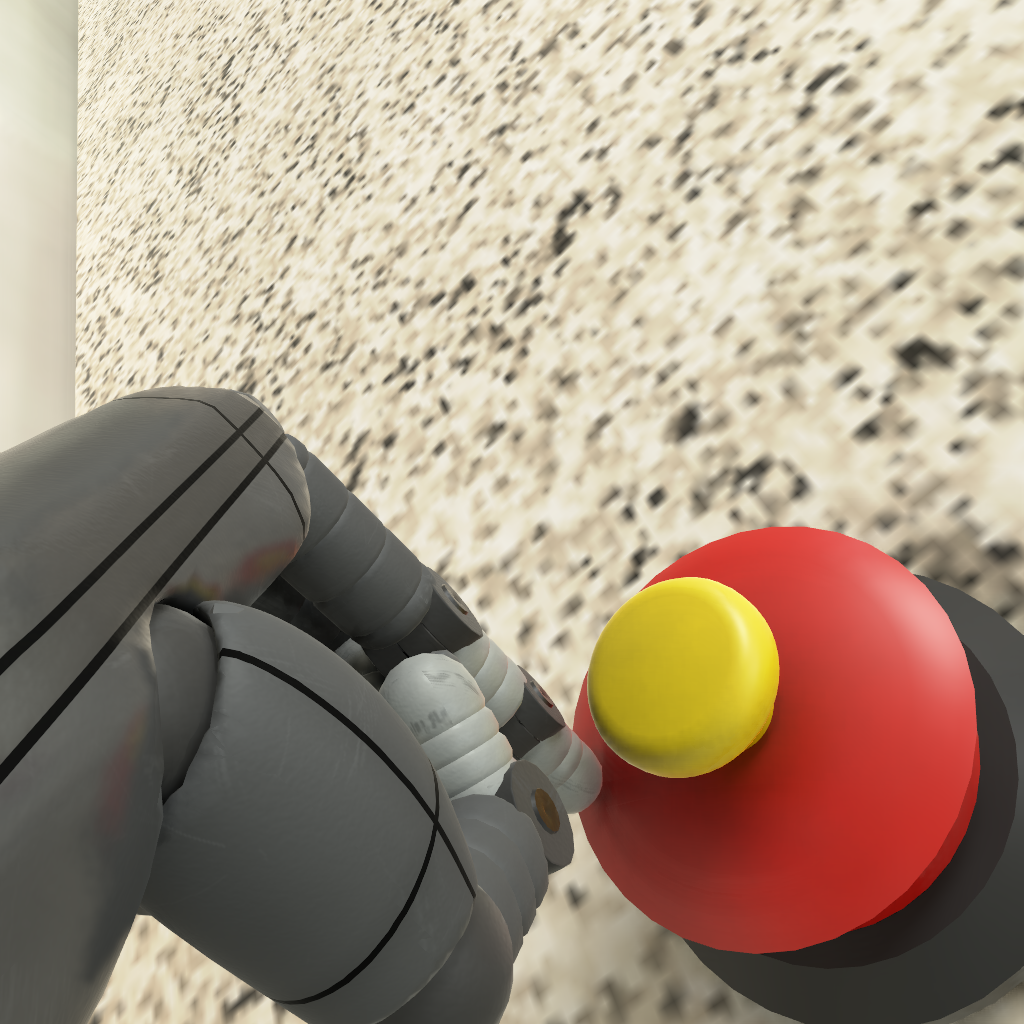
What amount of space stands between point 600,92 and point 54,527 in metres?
0.304

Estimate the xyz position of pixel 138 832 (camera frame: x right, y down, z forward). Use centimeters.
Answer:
(-2.6, 2.2, 6.6)

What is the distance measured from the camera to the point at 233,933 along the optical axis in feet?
0.250

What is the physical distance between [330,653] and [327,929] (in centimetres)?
2.2

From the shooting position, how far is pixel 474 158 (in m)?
0.365

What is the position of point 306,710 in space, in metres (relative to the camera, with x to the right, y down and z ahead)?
(-0.016, 0.016, 0.077)

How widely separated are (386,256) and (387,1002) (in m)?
0.326

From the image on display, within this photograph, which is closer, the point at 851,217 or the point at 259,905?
the point at 259,905

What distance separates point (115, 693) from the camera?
0.065 meters

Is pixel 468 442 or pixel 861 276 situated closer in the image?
pixel 861 276

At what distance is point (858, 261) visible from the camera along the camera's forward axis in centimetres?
22.6

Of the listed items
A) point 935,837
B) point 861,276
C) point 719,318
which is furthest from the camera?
point 719,318

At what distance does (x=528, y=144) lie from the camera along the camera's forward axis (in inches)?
13.58

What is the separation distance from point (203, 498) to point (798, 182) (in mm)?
209

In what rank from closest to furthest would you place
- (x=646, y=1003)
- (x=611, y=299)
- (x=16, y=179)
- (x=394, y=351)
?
(x=646, y=1003) < (x=611, y=299) < (x=394, y=351) < (x=16, y=179)

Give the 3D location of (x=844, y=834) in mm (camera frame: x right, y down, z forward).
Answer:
(44, 43, 128)

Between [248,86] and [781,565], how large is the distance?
54.3 centimetres

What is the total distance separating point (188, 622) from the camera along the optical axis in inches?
3.10

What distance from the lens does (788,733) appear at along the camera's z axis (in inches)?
5.46

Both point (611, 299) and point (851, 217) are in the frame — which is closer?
point (851, 217)

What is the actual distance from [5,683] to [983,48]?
10.09 inches

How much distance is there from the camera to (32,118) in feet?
4.162

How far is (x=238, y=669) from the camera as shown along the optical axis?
7.6 centimetres
